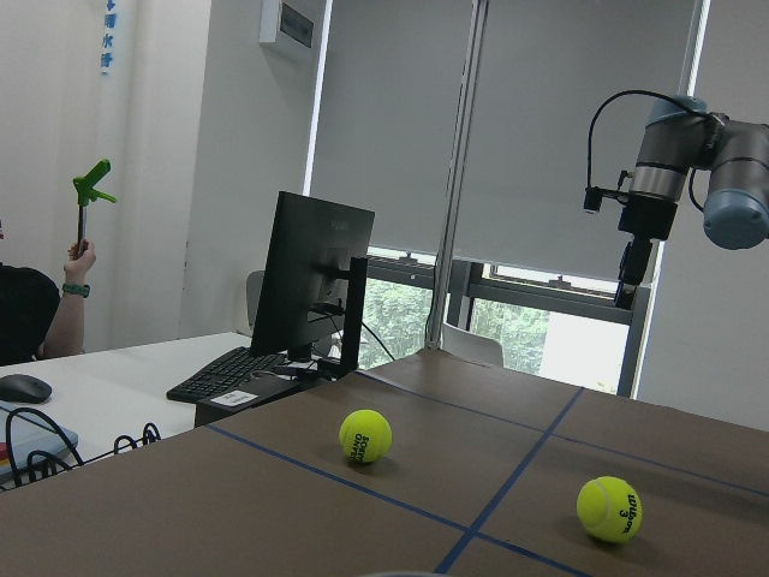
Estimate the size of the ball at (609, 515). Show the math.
Real span ≈ 6.7 cm
Edge pixels: (609, 476), (609, 541)
Span in pixels = 541 - 476 = 65 px
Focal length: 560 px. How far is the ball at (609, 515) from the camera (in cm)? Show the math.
Depth = focal length * real span / span in pixels = 560 * 6.7 / 65 = 57.7 cm
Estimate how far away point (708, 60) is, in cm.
223.1
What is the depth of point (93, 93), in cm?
246.4
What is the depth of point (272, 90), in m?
2.67
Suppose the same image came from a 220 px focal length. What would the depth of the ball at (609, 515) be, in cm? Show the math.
Depth = focal length * real span / span in pixels = 220 * 6.7 / 65 = 22.7 cm
